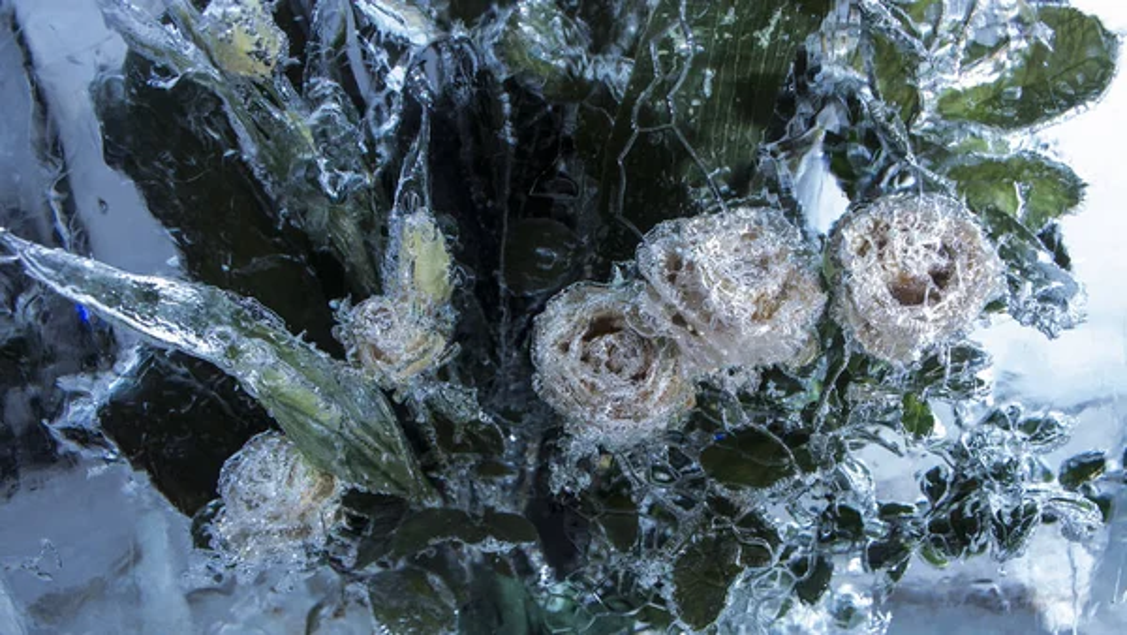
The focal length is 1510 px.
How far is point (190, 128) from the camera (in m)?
0.510
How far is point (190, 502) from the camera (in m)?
0.535
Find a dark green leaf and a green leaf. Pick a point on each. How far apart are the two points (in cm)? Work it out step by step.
Dark green leaf: pixel (459, 528), depth ≈ 51.9 cm
Green leaf: pixel (1018, 186), depth ≈ 52.9 cm
Gap across the image ≈ 22.8 cm
Depth gap = 52.9 − 51.9 = 1.0 cm
Total distance = √(gap across the image² + depth gap²) = √(22.8² + 1.0²) = 22.8 cm
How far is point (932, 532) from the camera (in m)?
0.564
